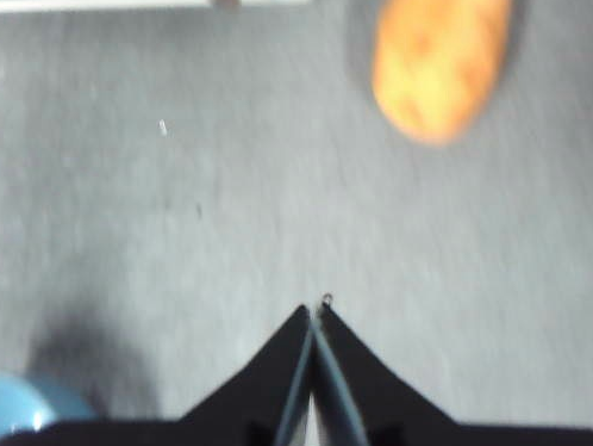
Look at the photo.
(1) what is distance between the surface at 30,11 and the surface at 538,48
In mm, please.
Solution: 369 millimeters.
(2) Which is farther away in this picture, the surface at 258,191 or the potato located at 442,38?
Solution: The surface at 258,191.
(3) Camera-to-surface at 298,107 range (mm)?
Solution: 336 millimeters.
